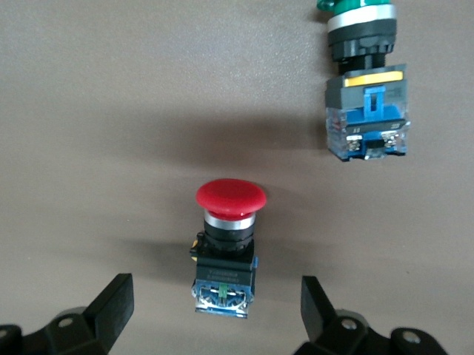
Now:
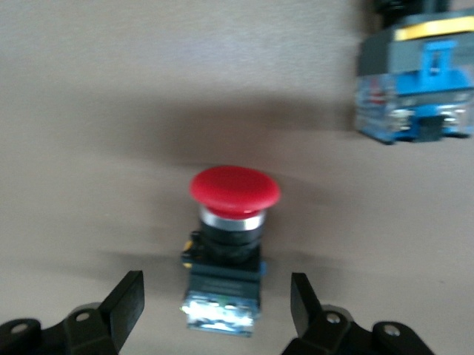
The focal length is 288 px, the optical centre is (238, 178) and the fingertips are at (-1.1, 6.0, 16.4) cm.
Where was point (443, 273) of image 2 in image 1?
[408, 265]
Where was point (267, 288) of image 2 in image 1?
[259, 271]
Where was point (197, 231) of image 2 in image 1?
[202, 233]
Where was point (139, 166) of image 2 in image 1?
[145, 169]
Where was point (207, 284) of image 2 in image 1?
[210, 273]
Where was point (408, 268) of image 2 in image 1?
[378, 260]
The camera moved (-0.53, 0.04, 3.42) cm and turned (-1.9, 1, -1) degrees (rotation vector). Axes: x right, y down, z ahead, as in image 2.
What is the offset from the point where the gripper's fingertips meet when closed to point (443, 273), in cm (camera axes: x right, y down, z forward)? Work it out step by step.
Same point in image 1: (408, 265)
Lens distortion: small
With the camera's turn undone = (408, 265) rotated by (1.9, -1, 1) degrees = (398, 257)
Shift in x = 398 - 443 = -45 px
Pixels from centre = 398 - 238 = 160 px
Depth = (focal length × move right - pixels from centre × move ahead) / shift = (288 × (-0.53) - 160 × 3.42) / (-45) = (-152.64 - 547.2) / (-45) = -699.84 / (-45) = 15.6 cm
Right of the camera = (x - centre x) × depth / focal length = (443 - 238) × 15.6 / 288 = 11.1 cm
Down from the camera = (y - centre y) × depth / focal length = (273 - 178) × 15.6 / 288 = 5.1 cm
From the fingertips = (right, down, depth) - fingertips = (11.1, 5.1, 15.6) - (-1.1, 6.0, 16.4) = (12.2, -0.9, -0.8) cm
Between the fingers? no
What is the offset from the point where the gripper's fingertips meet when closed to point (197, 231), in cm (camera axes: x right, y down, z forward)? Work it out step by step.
Same point in image 1: (202, 233)
Lens distortion: small
With the camera's turn undone = (202, 233) rotated by (1.9, -1, 1) degrees = (196, 223)
Shift in y = 223 - 231 = -8 px, too small to triangulate
Estimated depth ≈ 15.0 cm
Right of the camera = (x - centre x) × depth / focal length = (197 - 238) × 15.0 / 288 = -2.1 cm
Down from the camera = (y - centre y) × depth / focal length = (231 - 178) × 15.0 / 288 = 2.8 cm
From the fingertips = (right, down, depth) - fingertips = (-2.1, 2.8, 15.0) - (-1.1, 6.0, 16.4) = (-1.0, -3.2, -1.4) cm
Between the fingers? no
